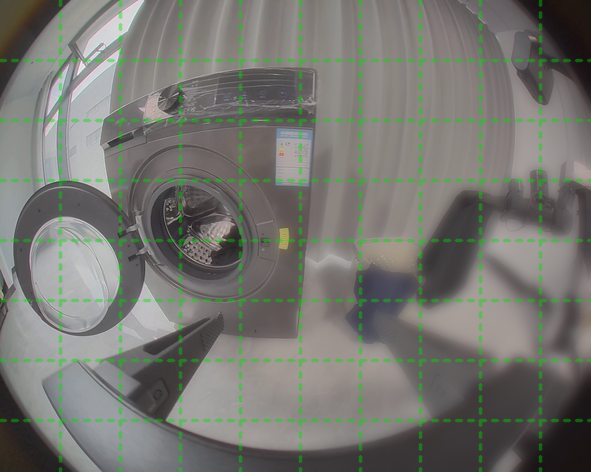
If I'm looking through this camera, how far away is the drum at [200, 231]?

Estimated at 69.5 cm.

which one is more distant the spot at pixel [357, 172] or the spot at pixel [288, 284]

The spot at pixel [357, 172] is more distant.

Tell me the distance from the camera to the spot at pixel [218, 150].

Roughly 27.5 cm from the viewpoint.

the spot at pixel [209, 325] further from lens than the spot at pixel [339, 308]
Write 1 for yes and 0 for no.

0

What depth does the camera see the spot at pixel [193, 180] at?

Maybe 30.2 cm.

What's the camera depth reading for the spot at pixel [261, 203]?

33.4 cm.

